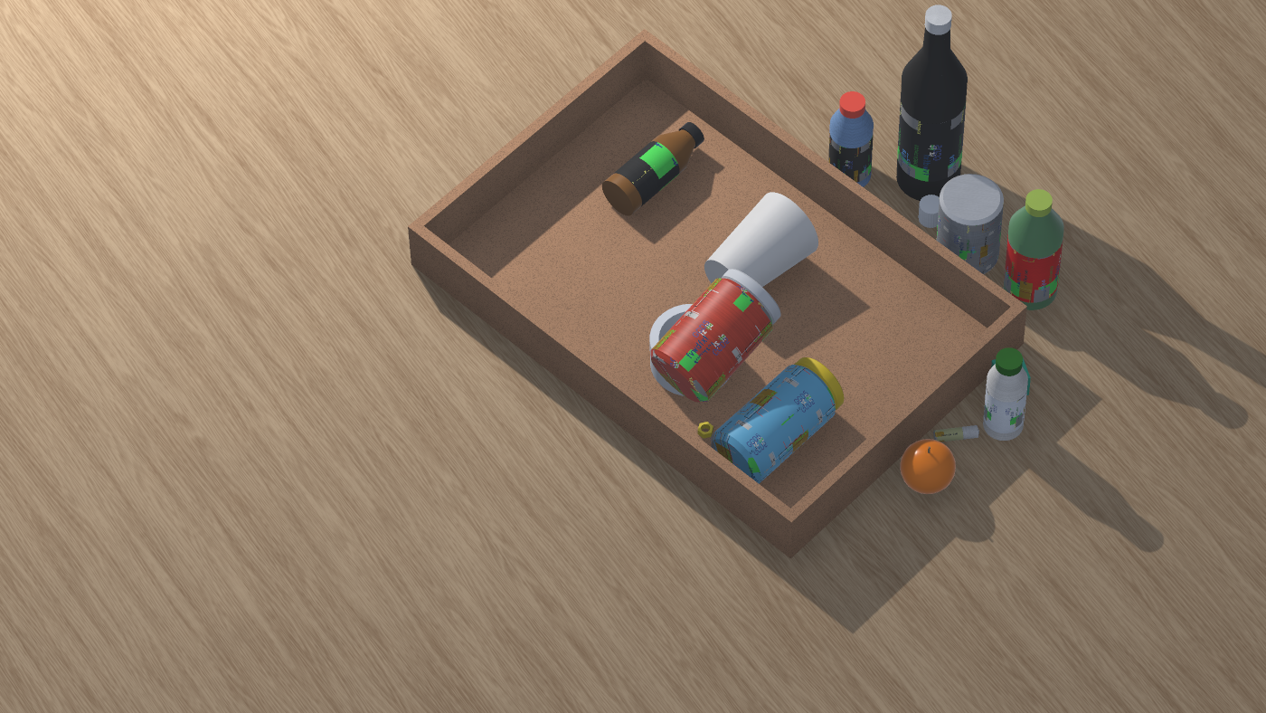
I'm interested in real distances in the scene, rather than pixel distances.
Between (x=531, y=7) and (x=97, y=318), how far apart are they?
0.680 m

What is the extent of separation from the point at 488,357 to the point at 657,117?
0.399 metres

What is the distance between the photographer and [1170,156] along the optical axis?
5367 mm

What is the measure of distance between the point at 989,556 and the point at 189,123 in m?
1.120

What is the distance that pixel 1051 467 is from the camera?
511.7cm

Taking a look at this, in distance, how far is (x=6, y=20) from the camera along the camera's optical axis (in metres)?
5.514

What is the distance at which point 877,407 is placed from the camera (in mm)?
5164

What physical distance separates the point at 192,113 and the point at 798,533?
95.4 centimetres

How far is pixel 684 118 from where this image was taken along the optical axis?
5408 mm

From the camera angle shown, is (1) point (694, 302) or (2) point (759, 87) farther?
(2) point (759, 87)

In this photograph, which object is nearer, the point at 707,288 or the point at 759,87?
the point at 707,288

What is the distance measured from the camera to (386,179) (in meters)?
5.366

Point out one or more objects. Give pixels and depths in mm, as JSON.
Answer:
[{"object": "cup", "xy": [766, 242], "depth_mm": 5204}]

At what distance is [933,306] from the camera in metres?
5.244

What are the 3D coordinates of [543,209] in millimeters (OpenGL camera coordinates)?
(-105, 174, -5333)

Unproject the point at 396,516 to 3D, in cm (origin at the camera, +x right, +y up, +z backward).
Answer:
(-26.7, -18.0, -509.3)

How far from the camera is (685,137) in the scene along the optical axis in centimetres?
533.9
